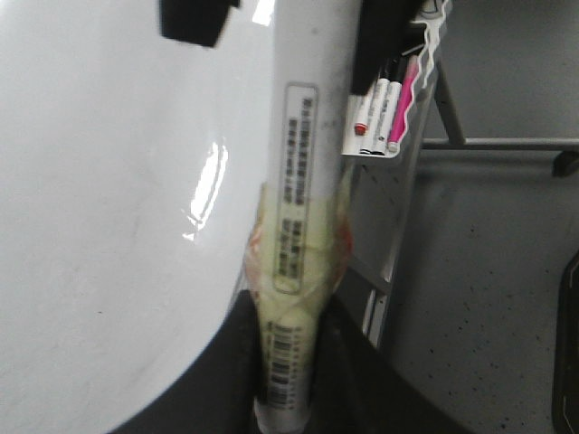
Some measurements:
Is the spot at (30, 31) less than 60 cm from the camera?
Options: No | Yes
Yes
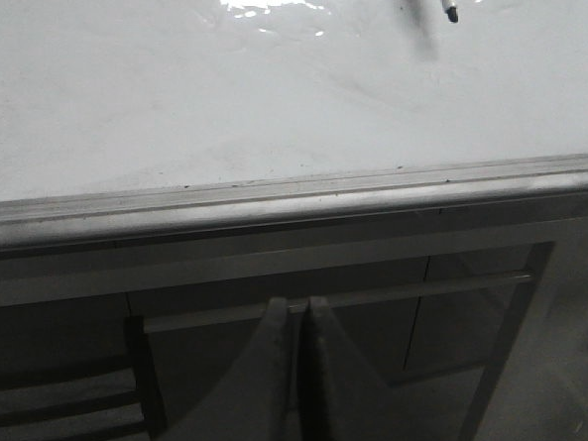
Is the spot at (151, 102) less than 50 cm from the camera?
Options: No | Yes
Yes
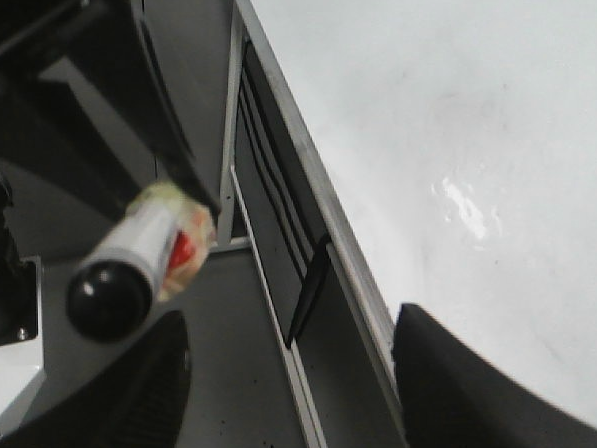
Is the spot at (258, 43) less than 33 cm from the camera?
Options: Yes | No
No
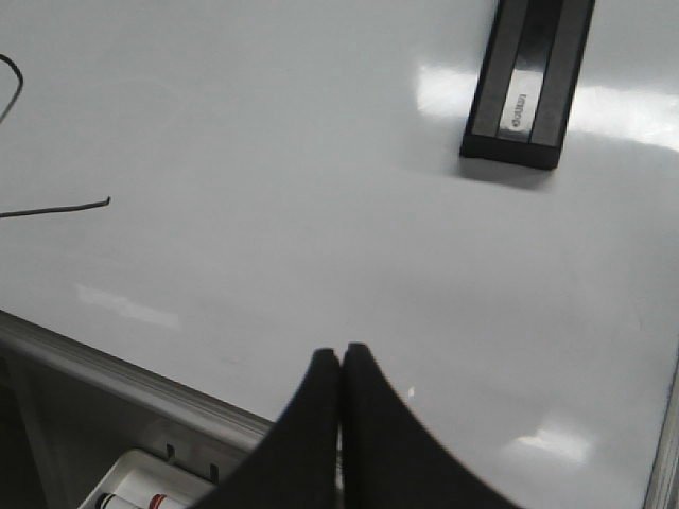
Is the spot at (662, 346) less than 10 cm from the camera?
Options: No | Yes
No
